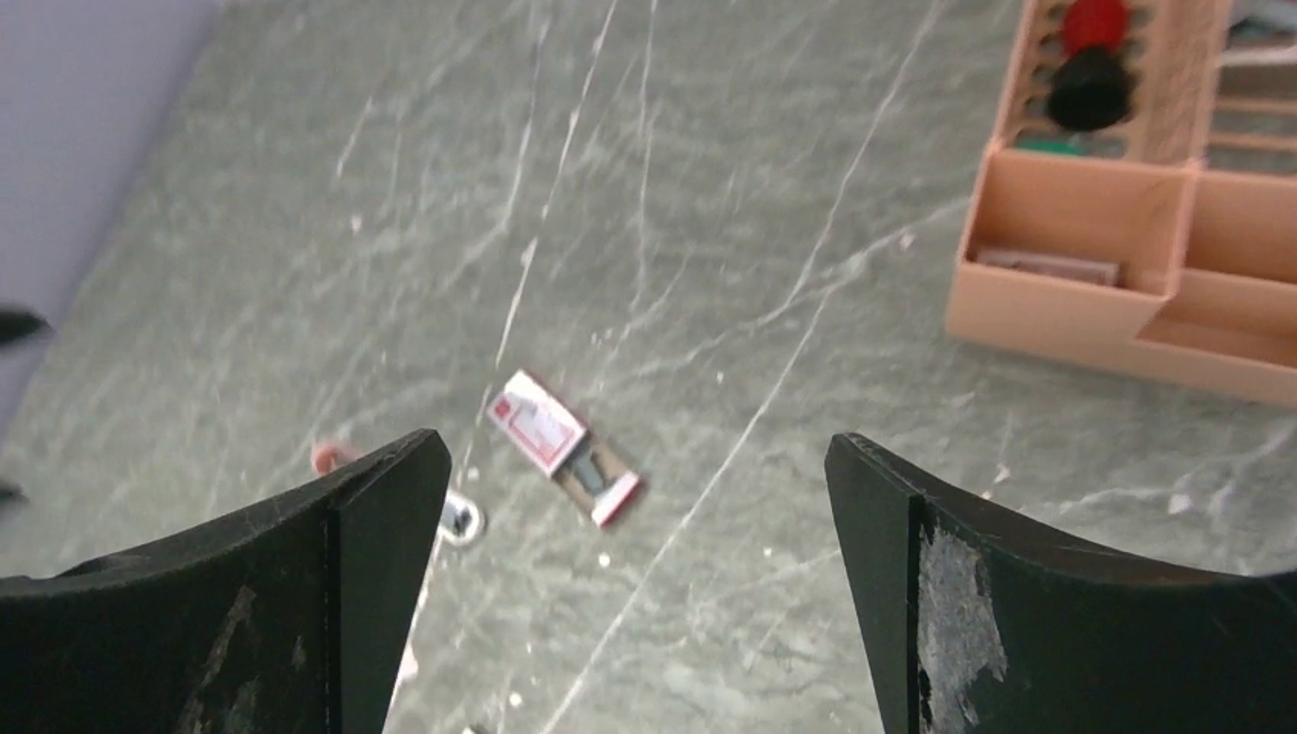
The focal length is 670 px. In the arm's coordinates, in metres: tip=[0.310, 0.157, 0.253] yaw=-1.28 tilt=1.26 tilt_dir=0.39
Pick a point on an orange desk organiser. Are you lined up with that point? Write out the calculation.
Orange desk organiser: pixel (1173, 205)
Spot straight below the gripper: (784, 552)
Offset right in the image ≈ 0.190 m
Offset up in the image ≈ 0.133 m
Image right, in the arm's axes = (cos(yaw), sin(yaw)) = (cos(-1.28), sin(-1.28)) = (0.287, -0.958)
Image up, in the arm's axes = (-sin(yaw), cos(yaw)) = (0.958, 0.287)
Move = offset right * image right + offset up * image up = 0.190 * (0.287, -0.958) + 0.133 * (0.958, 0.287) = (0.182, -0.144) m
Goal = tip + move = (0.310, 0.157) + (0.182, -0.144) = (0.492, 0.013) m
Length of the move = sqrt(0.182^2 + (-0.144)^2) = 0.232 m
Lined up (within 0.02 m)? 0.232 >= 0.02, so no
